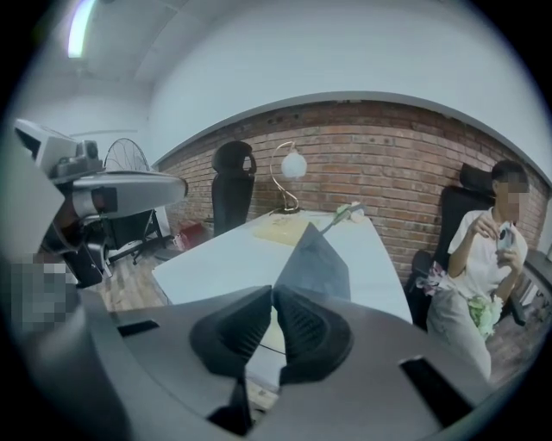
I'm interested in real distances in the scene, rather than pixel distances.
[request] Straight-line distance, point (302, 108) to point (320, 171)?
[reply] approximately 44.0 centimeters
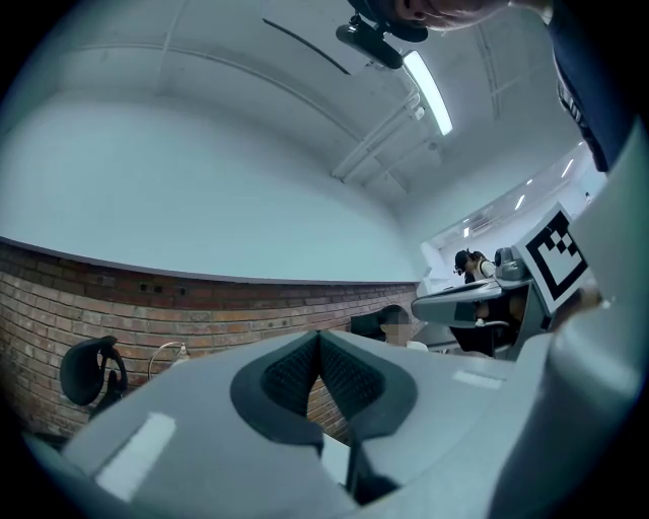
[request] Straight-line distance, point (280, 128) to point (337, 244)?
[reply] approximately 148.5 centimeters
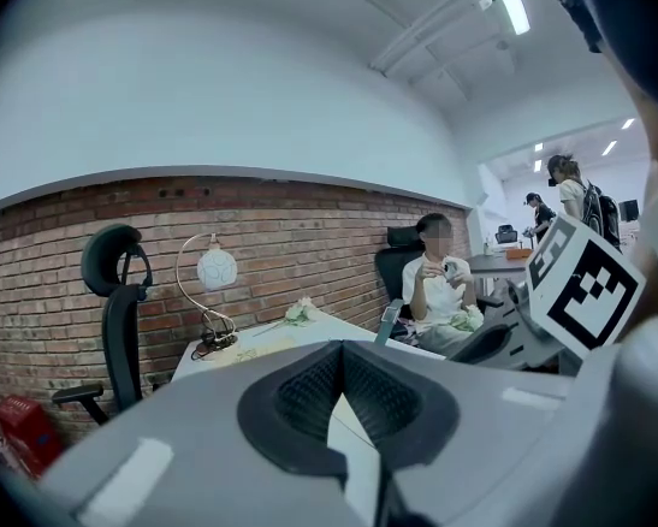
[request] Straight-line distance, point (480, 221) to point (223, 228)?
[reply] approximately 298.8 centimeters
